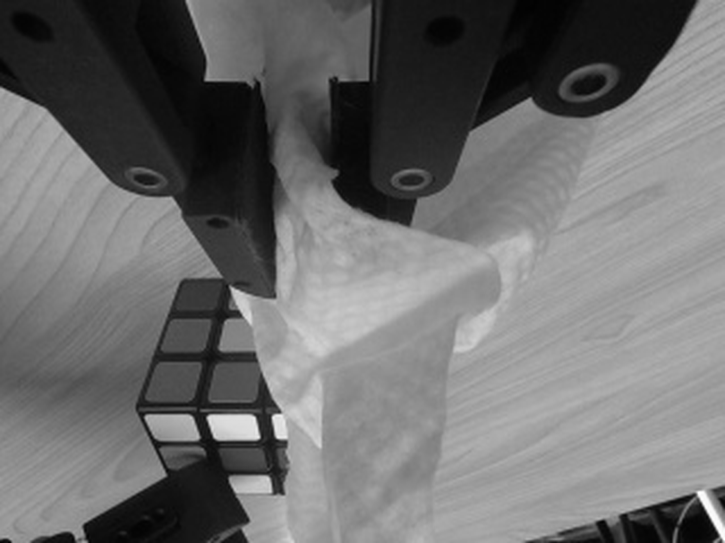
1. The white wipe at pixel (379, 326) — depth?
9.2 cm
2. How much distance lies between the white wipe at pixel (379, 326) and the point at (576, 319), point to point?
14.0 cm
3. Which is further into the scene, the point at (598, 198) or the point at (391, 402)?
the point at (598, 198)
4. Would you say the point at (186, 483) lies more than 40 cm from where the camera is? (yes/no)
no
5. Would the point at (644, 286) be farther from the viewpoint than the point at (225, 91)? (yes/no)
yes
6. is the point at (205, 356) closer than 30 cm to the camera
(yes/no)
yes
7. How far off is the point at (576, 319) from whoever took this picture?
20.3 cm
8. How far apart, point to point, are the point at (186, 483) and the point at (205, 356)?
3.8 cm
